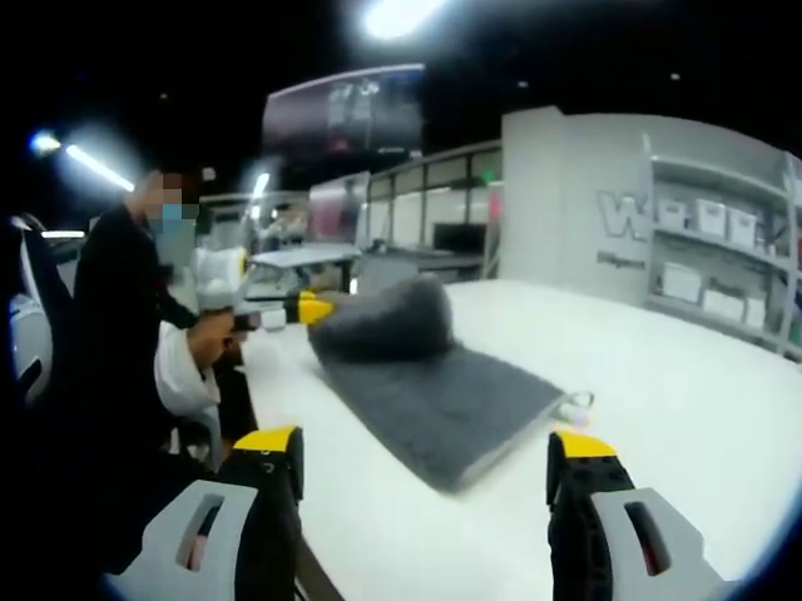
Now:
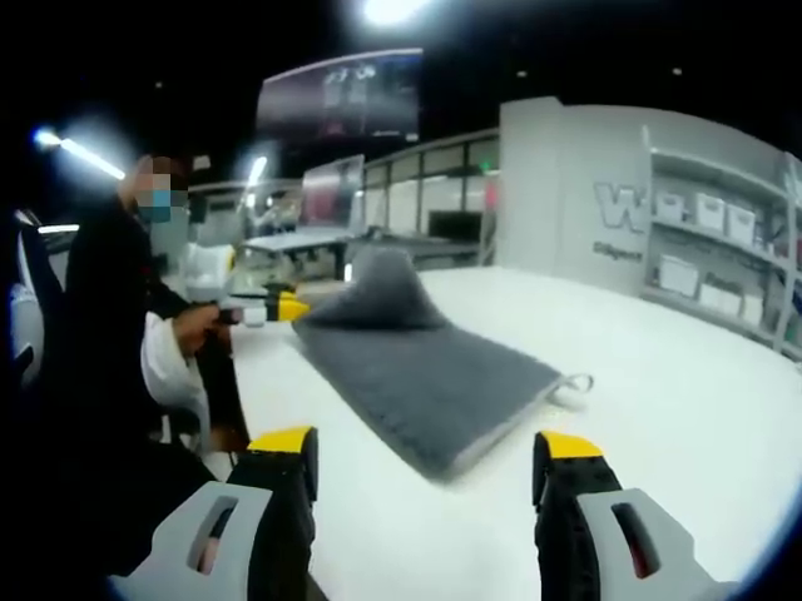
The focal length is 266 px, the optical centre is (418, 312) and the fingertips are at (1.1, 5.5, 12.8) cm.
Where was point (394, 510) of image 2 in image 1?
[405, 521]
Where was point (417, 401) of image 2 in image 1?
[427, 417]
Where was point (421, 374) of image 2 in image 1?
[430, 393]
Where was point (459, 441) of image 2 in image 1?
[467, 456]
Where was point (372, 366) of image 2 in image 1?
[383, 383]
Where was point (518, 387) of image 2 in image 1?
[522, 404]
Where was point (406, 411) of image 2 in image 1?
[416, 427]
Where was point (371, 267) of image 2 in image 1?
[380, 284]
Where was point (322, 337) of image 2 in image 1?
[335, 355]
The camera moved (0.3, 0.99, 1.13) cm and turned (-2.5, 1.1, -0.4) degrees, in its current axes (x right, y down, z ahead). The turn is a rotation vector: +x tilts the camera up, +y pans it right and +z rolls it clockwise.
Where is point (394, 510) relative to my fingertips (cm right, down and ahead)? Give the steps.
In image 1: (405, 521)
Lens distortion: too large to triangulate
Depth: about 13.3 cm
Right of the camera: about -1.5 cm
Down from the camera: about 12.5 cm
Offset = (right, down, depth) - fingertips = (-1.5, 12.5, 13.3) - (1.1, 5.5, 12.8) = (-2.6, 7.0, 0.5) cm
Would closing now pinch that exact spot? no
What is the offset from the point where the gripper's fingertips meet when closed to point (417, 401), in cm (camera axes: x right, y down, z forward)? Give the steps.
In image 1: (427, 417)
Lens distortion: small
Corrected for the turn = (427, 417) rotated by (2.5, -1.1, 0.4) degrees = (421, 404)
Parallax in x = 421 - 417 = 4 px, too small to triangulate
Depth: about 21.3 cm
Right of the camera: about 0.0 cm
Down from the camera: about 7.4 cm
Offset = (right, down, depth) - fingertips = (0.0, 7.4, 21.3) - (1.1, 5.5, 12.8) = (-1.1, 1.9, 8.5) cm
Would closing now pinch that exact spot? no
